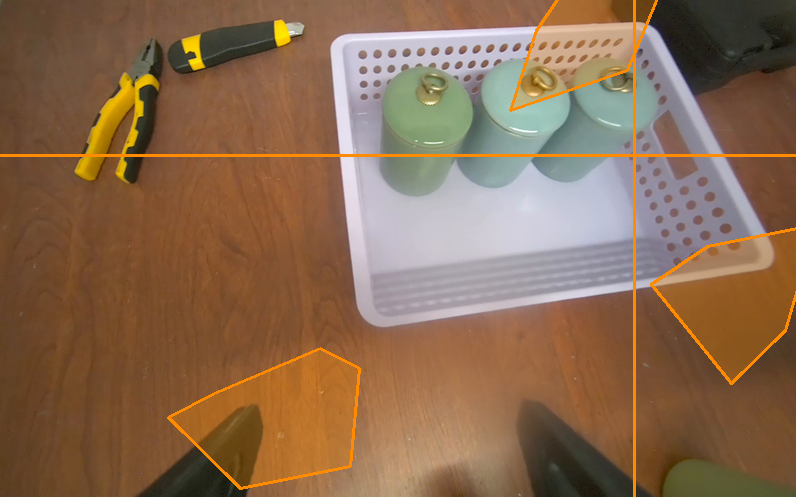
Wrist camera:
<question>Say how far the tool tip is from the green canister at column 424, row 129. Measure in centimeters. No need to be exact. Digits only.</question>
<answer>20</answer>
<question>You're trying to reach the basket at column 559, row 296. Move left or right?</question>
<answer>right</answer>
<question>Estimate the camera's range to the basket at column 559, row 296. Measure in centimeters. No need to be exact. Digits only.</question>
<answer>20</answer>
